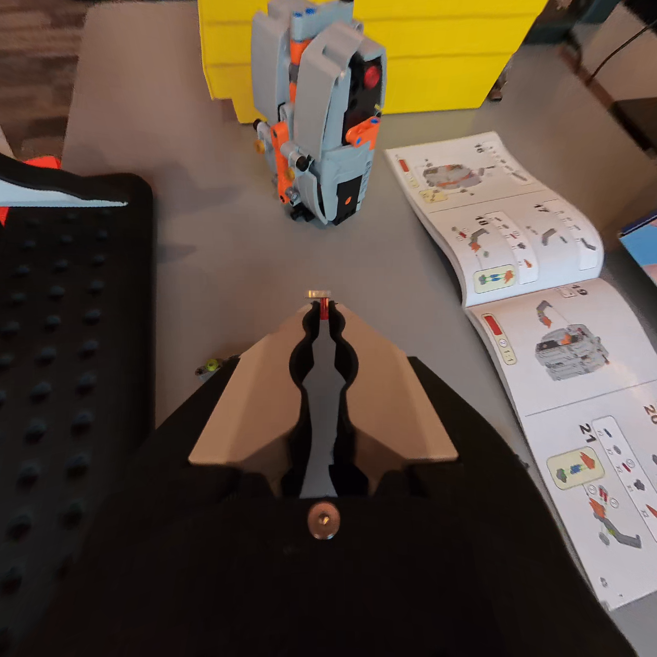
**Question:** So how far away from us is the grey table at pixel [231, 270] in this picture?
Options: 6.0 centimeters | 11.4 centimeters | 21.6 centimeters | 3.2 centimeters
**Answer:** 21.6 centimeters

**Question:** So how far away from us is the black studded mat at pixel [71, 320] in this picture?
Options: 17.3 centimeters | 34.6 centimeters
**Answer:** 17.3 centimeters

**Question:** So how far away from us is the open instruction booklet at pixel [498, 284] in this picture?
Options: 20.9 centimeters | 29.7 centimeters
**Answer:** 20.9 centimeters

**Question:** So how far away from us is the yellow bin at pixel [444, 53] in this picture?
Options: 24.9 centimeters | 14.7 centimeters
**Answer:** 24.9 centimeters

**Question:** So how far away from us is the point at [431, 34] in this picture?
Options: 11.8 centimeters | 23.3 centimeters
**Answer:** 23.3 centimeters

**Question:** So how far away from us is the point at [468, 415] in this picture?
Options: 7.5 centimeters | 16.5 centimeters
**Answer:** 7.5 centimeters

